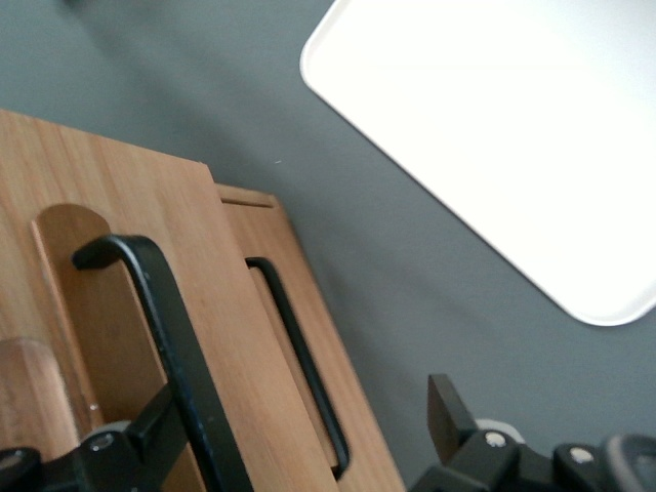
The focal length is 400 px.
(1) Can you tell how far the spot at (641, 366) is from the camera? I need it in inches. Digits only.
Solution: 12.1
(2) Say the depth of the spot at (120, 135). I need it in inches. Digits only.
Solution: 19.7
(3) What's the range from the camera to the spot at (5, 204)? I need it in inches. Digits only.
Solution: 5.8
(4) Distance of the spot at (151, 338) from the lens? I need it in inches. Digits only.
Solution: 6.2
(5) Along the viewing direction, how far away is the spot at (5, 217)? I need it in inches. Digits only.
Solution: 5.7
